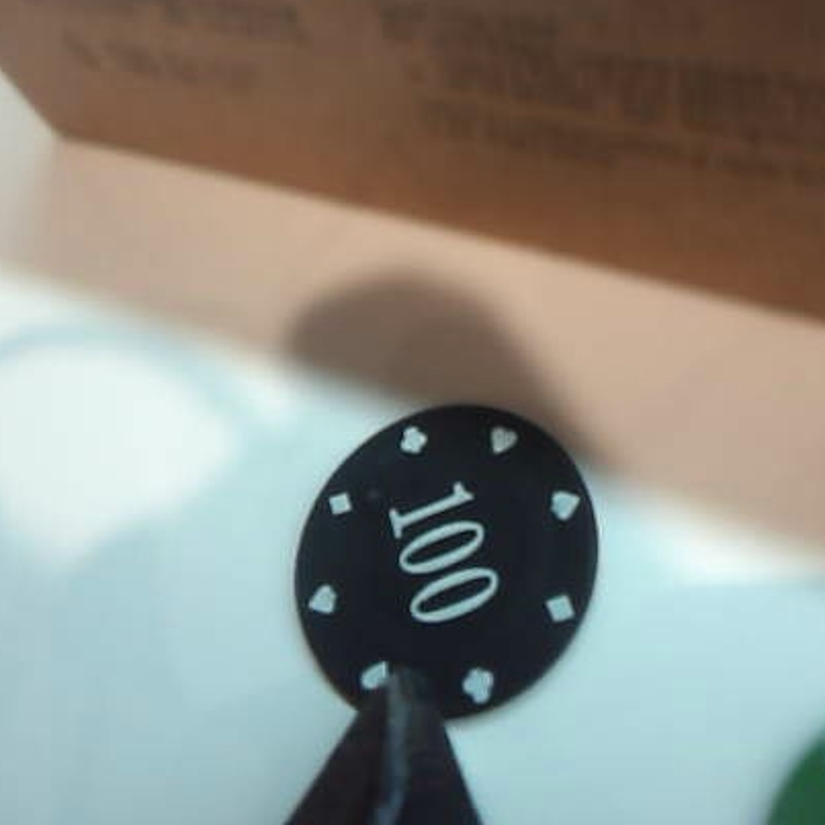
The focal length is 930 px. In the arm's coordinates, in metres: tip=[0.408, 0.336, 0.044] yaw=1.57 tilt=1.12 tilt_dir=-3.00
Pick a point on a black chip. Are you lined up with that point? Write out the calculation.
Black chip: at (447, 559)
Going straight down, the gripper lands at: (434, 711)
Offset right in the image ≈ 0.001 m
Offset up in the image ≈ 0.017 m
Image right, in the arm's axes = (cos(yaw), sin(yaw)) = (cos(1.57), sin(1.57)) = (0.001, 1.000)
Image up, in the arm's axes = (-sin(yaw), cos(yaw)) = (-1.000, 0.001)
Move = offset right × image right + offset up × image up = 0.001 × (0.001, 1.000) + 0.017 × (-1.000, 0.001) = (-0.017, 0.001) m
Target = tip + move = (0.408, 0.336) + (-0.017, 0.001) = (0.391, 0.337) m
Length of the move = √((-0.017)² + 0.001²) = 0.017 m
Lined up (within 0.02 m)? 0.017 < 0.02, so yes
